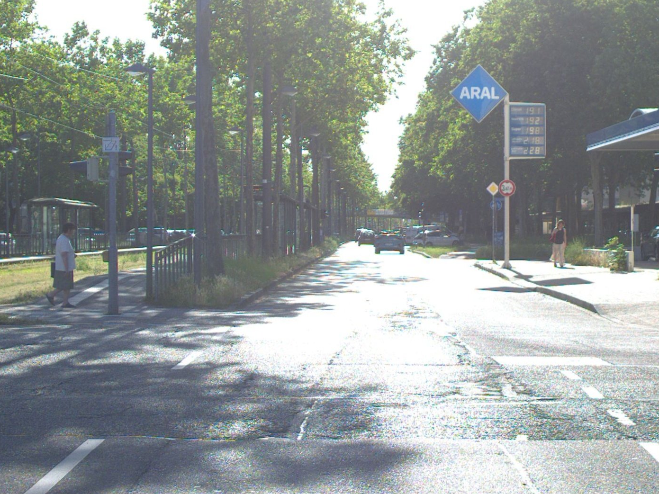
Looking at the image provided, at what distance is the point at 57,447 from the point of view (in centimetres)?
1067

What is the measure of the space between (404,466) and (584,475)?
3.63 feet

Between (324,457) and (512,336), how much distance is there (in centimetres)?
1273

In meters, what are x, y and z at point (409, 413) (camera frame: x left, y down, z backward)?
(-0.62, 1.29, -12.63)

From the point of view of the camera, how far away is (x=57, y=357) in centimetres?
1778

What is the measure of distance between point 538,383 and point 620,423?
304 centimetres

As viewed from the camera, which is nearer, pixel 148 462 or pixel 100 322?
pixel 148 462

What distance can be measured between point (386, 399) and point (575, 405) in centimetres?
159

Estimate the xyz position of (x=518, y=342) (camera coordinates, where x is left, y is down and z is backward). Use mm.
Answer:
(-2486, 1245, -21356)

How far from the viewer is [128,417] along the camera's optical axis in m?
12.3

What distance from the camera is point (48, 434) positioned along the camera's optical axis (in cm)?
1139

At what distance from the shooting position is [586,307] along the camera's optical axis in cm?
3048

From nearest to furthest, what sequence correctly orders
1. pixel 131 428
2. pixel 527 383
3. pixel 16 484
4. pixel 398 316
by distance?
1. pixel 16 484
2. pixel 131 428
3. pixel 527 383
4. pixel 398 316

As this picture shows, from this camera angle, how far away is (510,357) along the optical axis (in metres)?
18.6

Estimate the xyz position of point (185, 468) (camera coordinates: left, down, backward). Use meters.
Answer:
(0.87, 1.33, -9.84)

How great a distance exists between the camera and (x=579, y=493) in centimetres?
905

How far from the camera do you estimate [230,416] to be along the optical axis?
1243 cm

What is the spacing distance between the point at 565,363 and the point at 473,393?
12.7 ft

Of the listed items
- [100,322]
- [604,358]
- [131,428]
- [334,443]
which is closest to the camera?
[334,443]

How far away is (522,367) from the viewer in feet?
56.0

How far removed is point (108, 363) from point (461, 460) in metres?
7.46

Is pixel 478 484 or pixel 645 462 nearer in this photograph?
pixel 478 484
